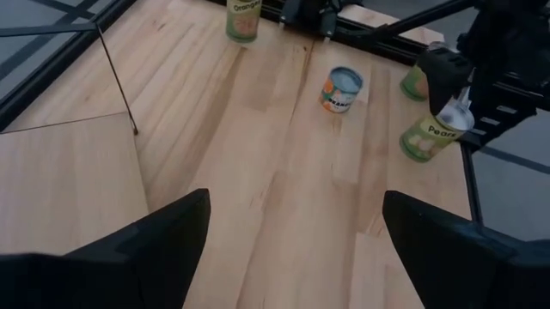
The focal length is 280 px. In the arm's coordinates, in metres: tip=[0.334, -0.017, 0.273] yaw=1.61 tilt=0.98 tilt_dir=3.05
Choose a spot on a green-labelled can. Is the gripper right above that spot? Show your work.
Green-labelled can: at (434, 131)
Going straight down, the gripper lands at: (240, 305)
Offset right in the image ≈ 0.284 m
Offset up in the image ≈ 0.243 m
Image right, in the arm's axes = (cos(yaw), sin(yaw)) = (cos(1.61), sin(1.61)) = (-0.039, 0.999)
Image up, in the arm's axes = (-sin(yaw), cos(yaw)) = (-0.999, -0.039)
Move = offset right × image right + offset up × image up = 0.284 × (-0.039, 0.999) + 0.243 × (-0.999, -0.039) = (-0.254, 0.274) m
Goal = tip + move = (0.334, -0.017) + (-0.254, 0.274) = (0.080, 0.257) m
Length of the move = √((-0.254)² + 0.274²) = 0.374 m
Lined up (within 0.02 m)? 0.374 ≥ 0.02, so no
